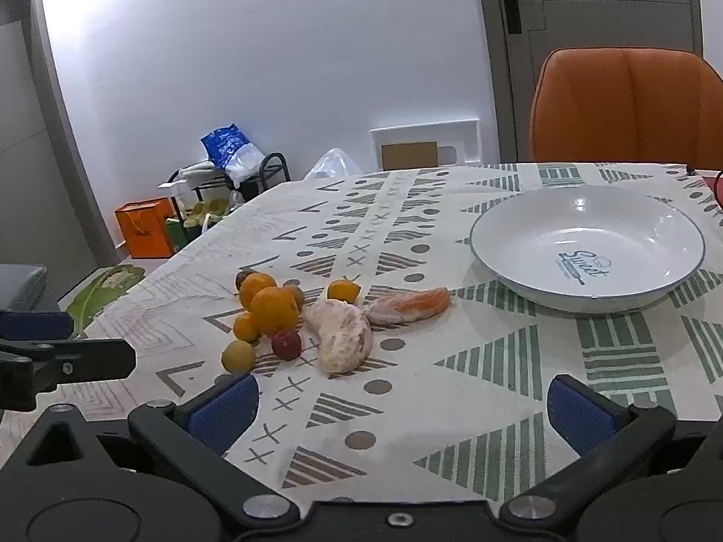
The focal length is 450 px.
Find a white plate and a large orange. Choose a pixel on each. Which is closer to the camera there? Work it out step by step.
White plate: pixel (581, 249), depth ≈ 39.9 cm
Large orange: pixel (274, 309), depth ≈ 35.2 cm
Compare the depths: 35.2 < 39.9
Closer to the camera: large orange
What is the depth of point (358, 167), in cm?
189.8
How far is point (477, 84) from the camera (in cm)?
169.0
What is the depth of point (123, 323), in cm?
42.5
